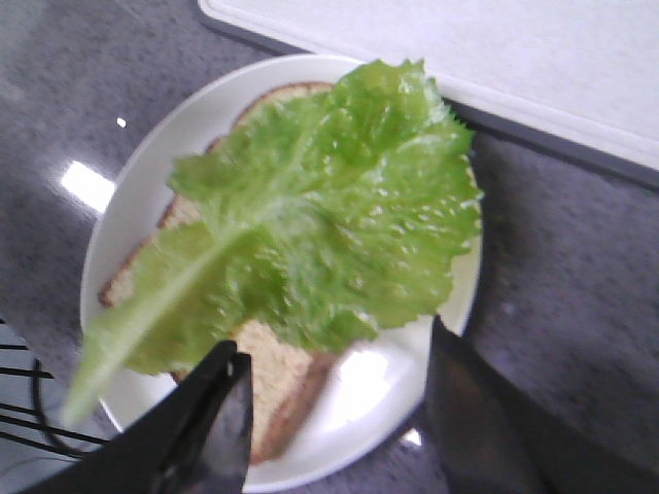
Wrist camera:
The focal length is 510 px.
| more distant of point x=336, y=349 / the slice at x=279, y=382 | the slice at x=279, y=382 |
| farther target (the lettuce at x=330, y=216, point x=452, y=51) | point x=452, y=51 |
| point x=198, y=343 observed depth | 19.4 cm |
